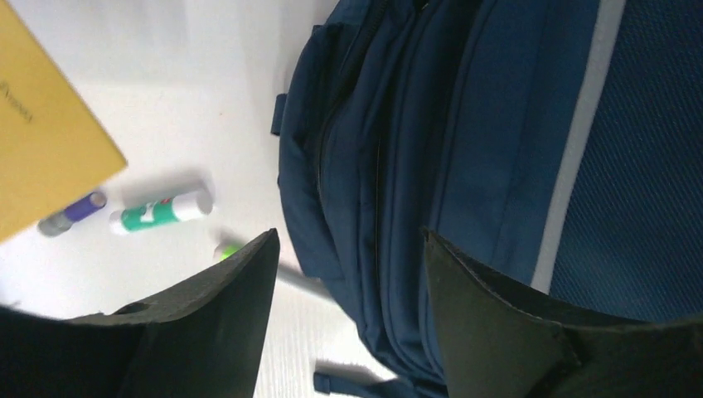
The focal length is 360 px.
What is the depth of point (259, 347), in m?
0.119
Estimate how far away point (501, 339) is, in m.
0.074
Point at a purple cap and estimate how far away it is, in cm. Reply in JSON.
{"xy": [94, 202], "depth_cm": 28.2}
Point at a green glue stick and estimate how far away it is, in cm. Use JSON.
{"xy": [189, 206], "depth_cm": 26.2}
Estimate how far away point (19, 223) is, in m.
0.163
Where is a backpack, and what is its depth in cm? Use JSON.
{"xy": [489, 120], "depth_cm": 15.7}
